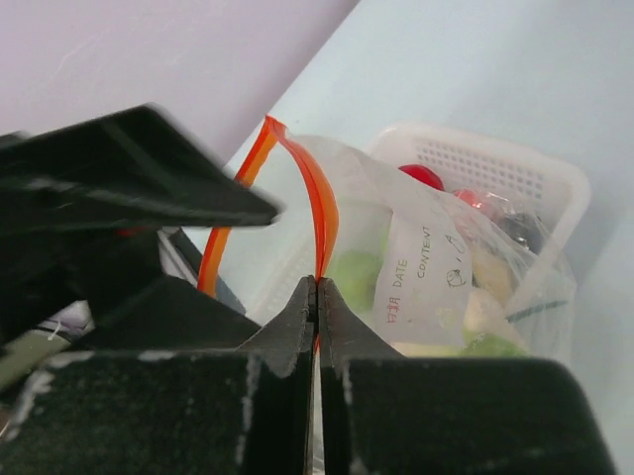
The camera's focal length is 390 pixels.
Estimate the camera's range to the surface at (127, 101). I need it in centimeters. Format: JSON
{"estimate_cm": 74.4}
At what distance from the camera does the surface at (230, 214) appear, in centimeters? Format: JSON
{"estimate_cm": 15.4}
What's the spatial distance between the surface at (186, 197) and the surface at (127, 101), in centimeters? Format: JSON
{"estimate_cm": 70.9}
